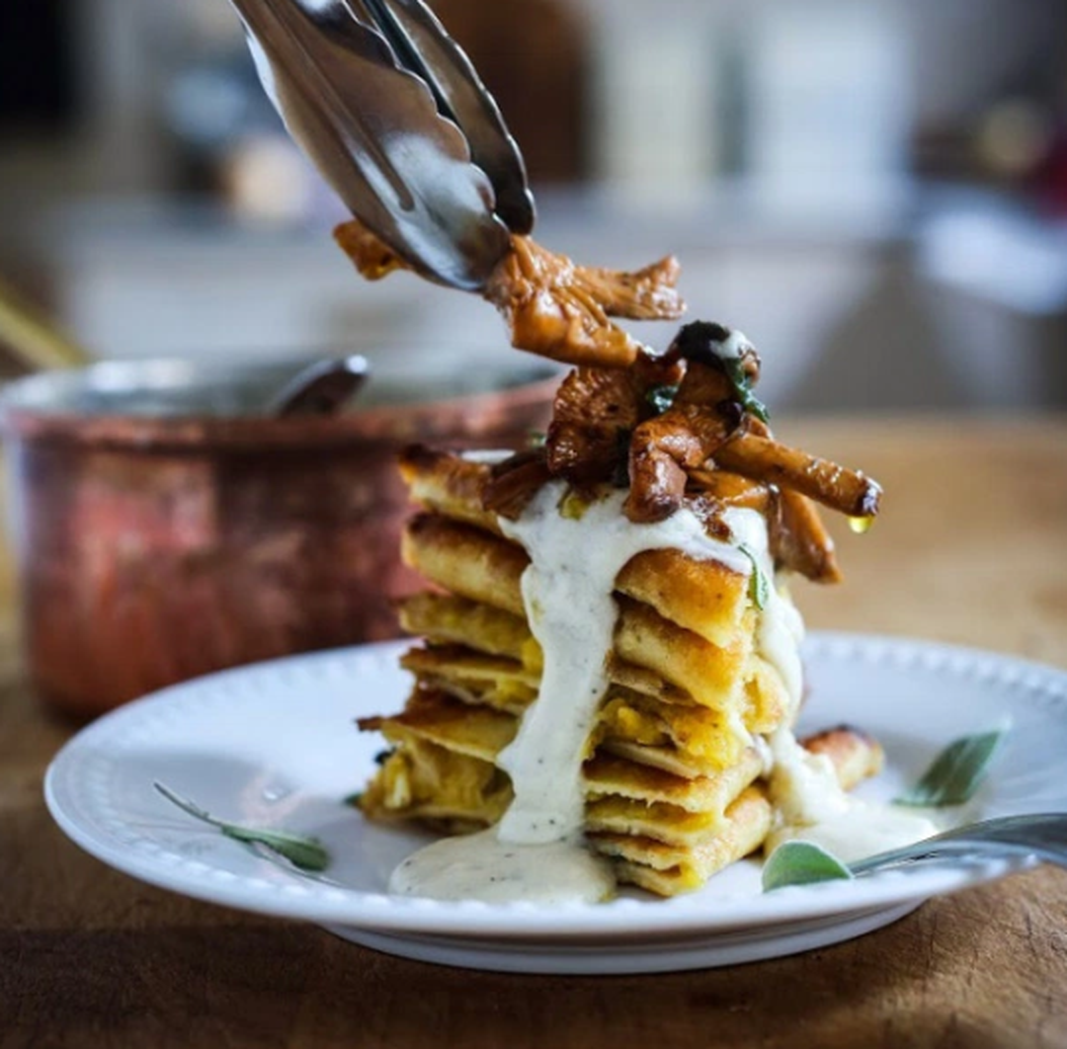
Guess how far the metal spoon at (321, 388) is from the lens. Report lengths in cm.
66.0cm

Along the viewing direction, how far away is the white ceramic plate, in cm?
58.1cm

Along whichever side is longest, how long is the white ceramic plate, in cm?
21.4cm

